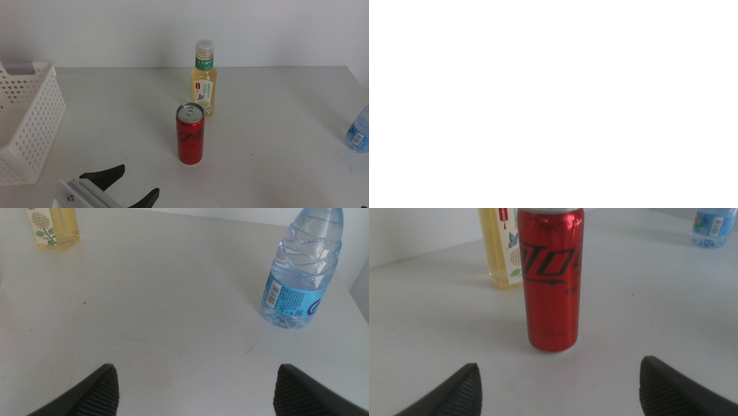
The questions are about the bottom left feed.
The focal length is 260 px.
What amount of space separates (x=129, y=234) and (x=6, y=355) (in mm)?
312

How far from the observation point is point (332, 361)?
28.3cm

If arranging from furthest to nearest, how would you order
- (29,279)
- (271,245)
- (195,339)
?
1. (271,245)
2. (29,279)
3. (195,339)

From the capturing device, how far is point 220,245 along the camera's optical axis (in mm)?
485

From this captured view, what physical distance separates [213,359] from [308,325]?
13.9 cm

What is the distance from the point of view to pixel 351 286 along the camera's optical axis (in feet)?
2.103

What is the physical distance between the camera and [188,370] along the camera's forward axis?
26.1 cm

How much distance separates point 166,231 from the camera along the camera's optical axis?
520 mm

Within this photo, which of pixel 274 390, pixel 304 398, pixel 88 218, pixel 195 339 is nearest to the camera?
pixel 304 398

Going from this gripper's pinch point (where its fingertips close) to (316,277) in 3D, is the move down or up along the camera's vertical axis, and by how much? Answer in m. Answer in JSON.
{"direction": "up", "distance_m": 0.066}

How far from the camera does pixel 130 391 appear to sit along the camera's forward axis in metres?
0.238

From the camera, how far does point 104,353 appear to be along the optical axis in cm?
26.9

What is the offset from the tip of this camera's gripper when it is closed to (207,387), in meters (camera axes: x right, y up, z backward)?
(0.015, -0.040, -0.129)

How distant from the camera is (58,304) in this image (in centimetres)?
32.4

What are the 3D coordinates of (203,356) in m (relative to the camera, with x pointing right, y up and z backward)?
(0.020, -0.047, -0.277)

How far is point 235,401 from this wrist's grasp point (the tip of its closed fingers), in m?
0.135

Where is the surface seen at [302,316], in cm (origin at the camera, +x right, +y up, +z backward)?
(13.5, -0.6, -30.1)

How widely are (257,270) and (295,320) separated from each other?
0.142 meters

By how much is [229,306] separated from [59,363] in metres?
0.210

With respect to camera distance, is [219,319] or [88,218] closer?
[219,319]

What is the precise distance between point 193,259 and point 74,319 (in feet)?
0.713

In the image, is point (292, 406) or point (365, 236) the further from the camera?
point (365, 236)

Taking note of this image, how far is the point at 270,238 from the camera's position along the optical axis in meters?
0.530

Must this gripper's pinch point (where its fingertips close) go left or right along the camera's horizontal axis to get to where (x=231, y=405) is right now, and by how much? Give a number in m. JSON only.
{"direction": "right", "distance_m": 0.035}

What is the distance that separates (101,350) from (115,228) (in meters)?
0.318

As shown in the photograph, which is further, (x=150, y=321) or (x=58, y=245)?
(x=58, y=245)

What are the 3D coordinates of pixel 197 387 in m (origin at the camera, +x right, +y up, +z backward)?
(0.013, -0.071, -0.247)
